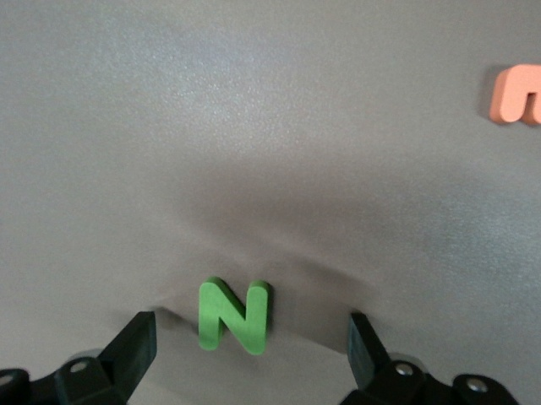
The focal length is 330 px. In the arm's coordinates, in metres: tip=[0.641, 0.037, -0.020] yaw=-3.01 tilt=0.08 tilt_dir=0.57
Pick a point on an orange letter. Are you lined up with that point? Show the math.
Orange letter: at (519, 82)
Going straight down, the gripper lands at: (252, 329)
Error right in the image ≈ 0.103 m
Error up in the image ≈ 0.110 m
Image right, in the arm's axes = (cos(yaw), sin(yaw)) = (cos(-3.01), sin(-3.01)) = (-0.991, -0.131)
Image up, in the arm's axes = (-sin(yaw), cos(yaw)) = (0.131, -0.991)
Move = error right × image right + error up × image up = 0.103 × (-0.991, -0.131) + 0.110 × (0.131, -0.991) = (-0.088, -0.123) m
Target = tip + move = (0.641, 0.037) + (-0.088, -0.123) = (0.553, -0.086) m
Length of the move = √((-0.088)² + (-0.123)²) = 0.151 m
Lined up (within 0.02 m)? 0.151 ≥ 0.02, so no
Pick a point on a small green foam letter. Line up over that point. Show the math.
Small green foam letter: at (222, 310)
Going straight down, the gripper lands at: (252, 329)
Error right in the image ≈ -0.009 m
Error up in the image ≈ 0.021 m
Image right, in the arm's axes = (cos(yaw), sin(yaw)) = (cos(-3.01), sin(-3.01)) = (-0.991, -0.131)
Image up, in the arm's axes = (-sin(yaw), cos(yaw)) = (0.131, -0.991)
Move = error right × image right + error up × image up = -0.009 × (-0.991, -0.131) + 0.021 × (0.131, -0.991) = (0.012, -0.020) m
Target = tip + move = (0.641, 0.037) + (0.012, -0.020) = (0.653, 0.017) m
Length of the move = √(0.012² + (-0.020)²) = 0.023 m
Lined up already (within 0.02 m)? 0.023 ≥ 0.02, so no
